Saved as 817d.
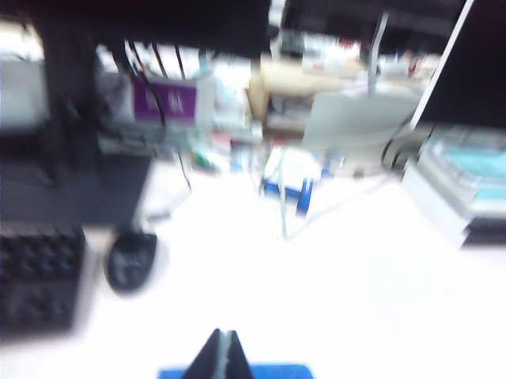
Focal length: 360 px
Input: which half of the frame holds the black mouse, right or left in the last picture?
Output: Left.
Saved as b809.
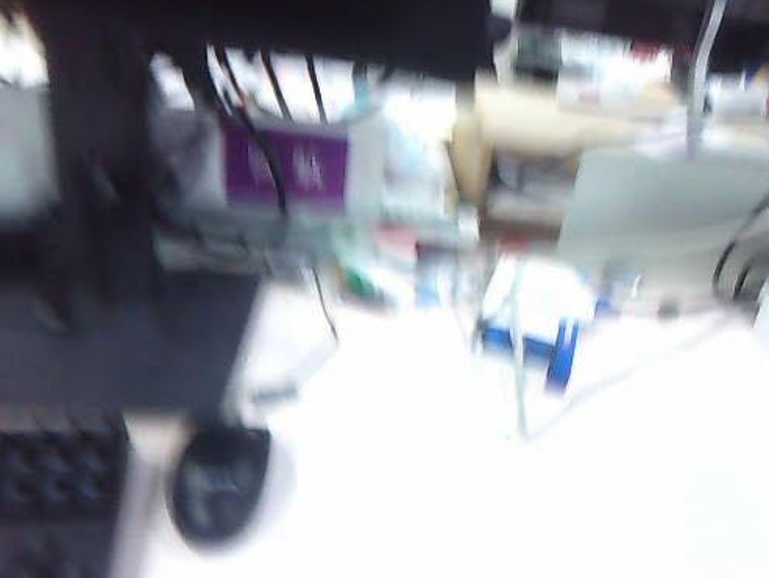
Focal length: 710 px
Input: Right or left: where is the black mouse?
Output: Left.
